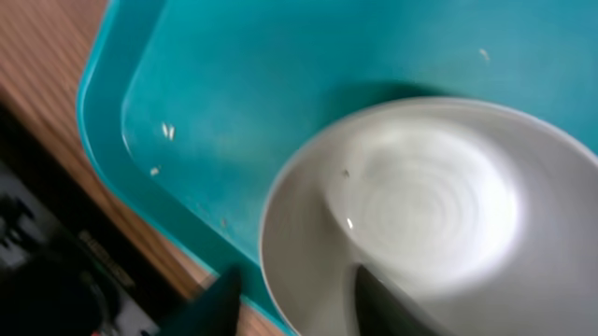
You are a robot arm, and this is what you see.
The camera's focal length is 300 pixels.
- Would moving the gripper 1.5in in its pointing direction leave it still before the teal tray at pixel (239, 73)? Return JSON.
- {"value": true}
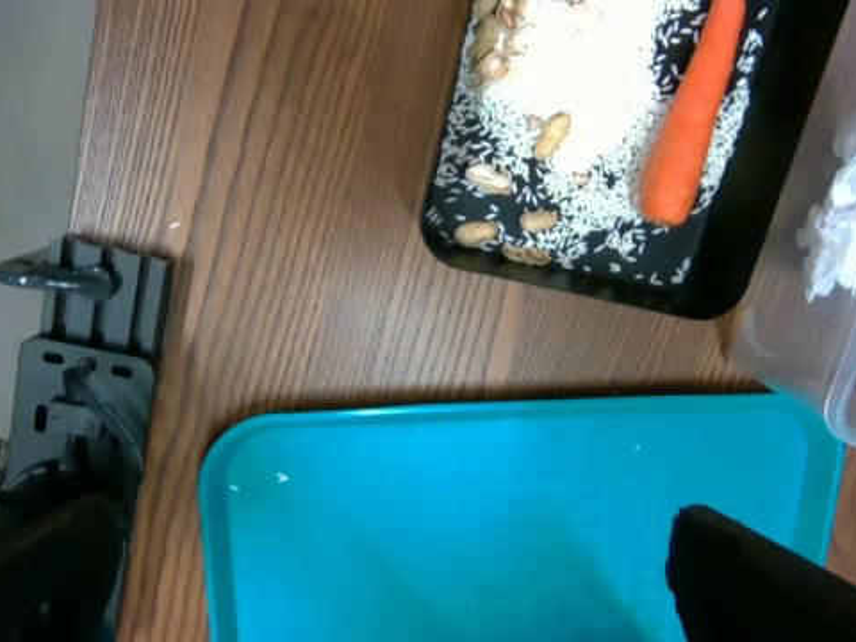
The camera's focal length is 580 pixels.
- Would moving the gripper 20in in its pointing direction leave it still before the teal tray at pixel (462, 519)? Return JSON.
- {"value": false}
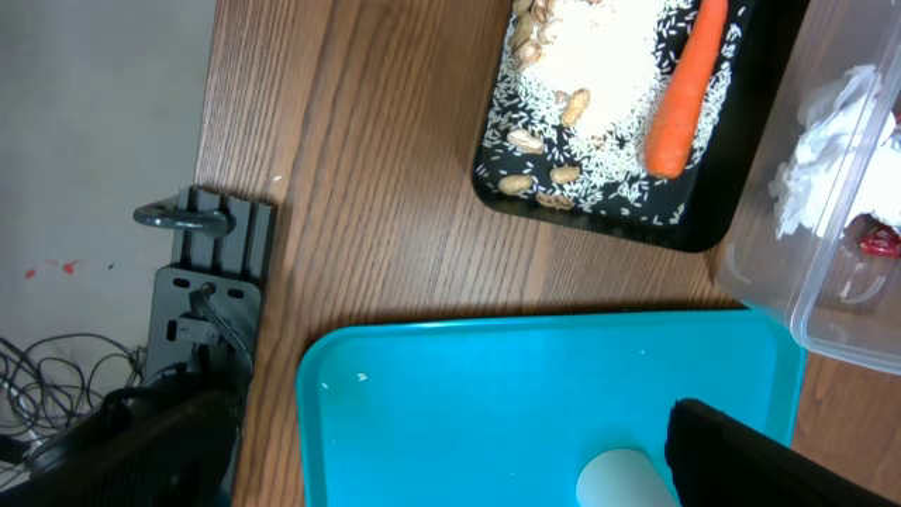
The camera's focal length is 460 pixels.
- Would moving the gripper 4in in its pointing direction leave it still before the orange carrot? Return JSON.
- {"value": true}
